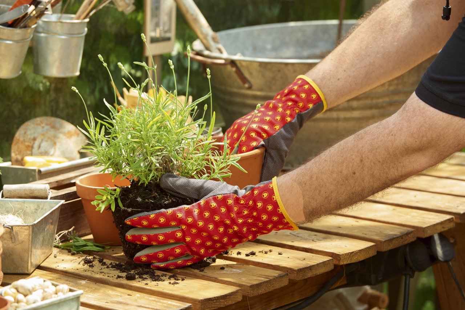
the terracotta pot seen at (94, 216) measured width ... 0.12 m
